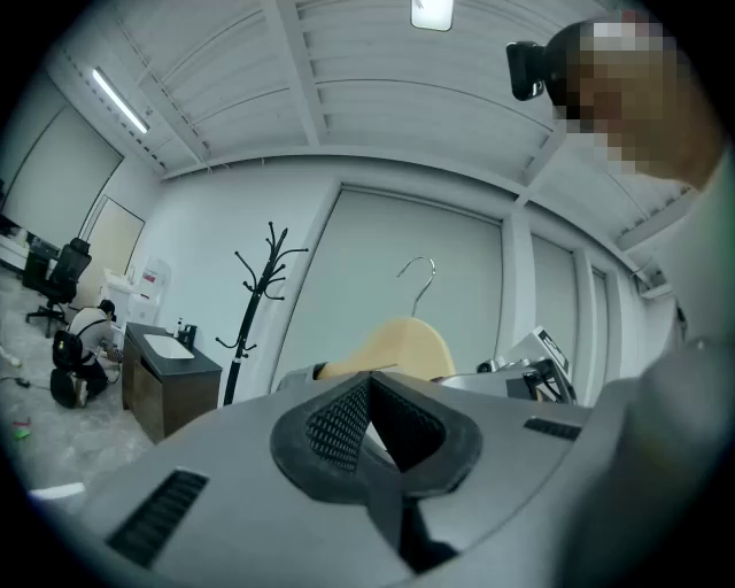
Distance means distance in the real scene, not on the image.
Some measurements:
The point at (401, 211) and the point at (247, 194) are 1.51 m apart.
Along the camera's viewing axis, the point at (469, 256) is 1.26 m out.
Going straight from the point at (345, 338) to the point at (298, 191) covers 1.29 m.
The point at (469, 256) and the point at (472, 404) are 1.46 m apart.
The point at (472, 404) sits 0.06 m from the camera.
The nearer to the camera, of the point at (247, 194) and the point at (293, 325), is the point at (293, 325).
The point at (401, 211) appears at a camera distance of 1.39 m.
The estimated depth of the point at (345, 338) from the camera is 1.17 m.
